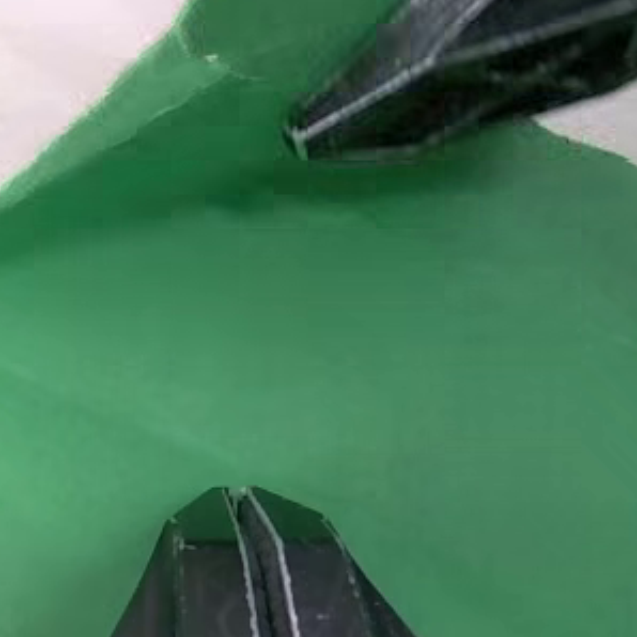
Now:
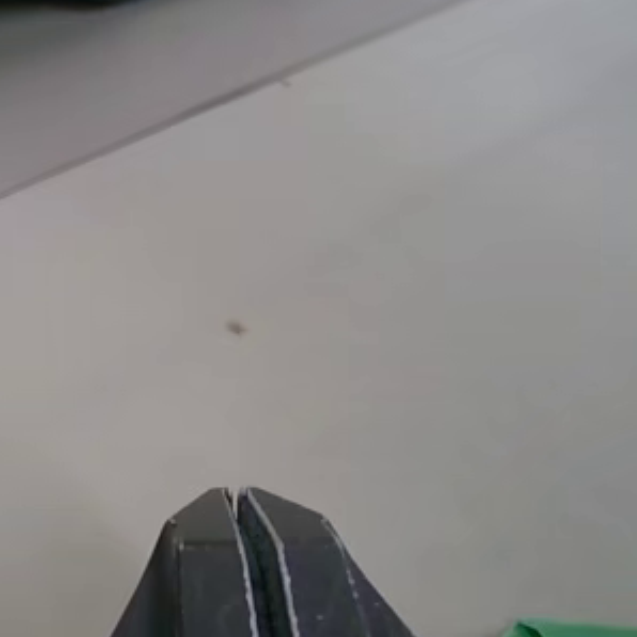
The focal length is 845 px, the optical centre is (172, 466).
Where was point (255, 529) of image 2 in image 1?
on the gripper
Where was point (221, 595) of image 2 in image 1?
on the gripper
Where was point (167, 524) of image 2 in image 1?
on the gripper
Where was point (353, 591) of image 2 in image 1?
on the gripper
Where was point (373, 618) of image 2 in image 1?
on the gripper
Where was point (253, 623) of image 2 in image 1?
on the gripper
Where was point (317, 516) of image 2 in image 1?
on the gripper
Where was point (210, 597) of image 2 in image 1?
on the gripper
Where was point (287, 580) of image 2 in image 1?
on the gripper
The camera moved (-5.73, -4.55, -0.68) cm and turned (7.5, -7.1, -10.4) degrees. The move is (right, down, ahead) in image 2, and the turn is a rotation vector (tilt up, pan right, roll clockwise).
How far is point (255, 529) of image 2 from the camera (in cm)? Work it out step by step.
Match in image 1: it moves with the camera, so can't triangulate
Depth by eye ≈ 7.8 cm
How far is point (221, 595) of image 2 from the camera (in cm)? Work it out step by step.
Match in image 1: it moves with the camera, so can't triangulate
Depth by eye ≈ 6.9 cm
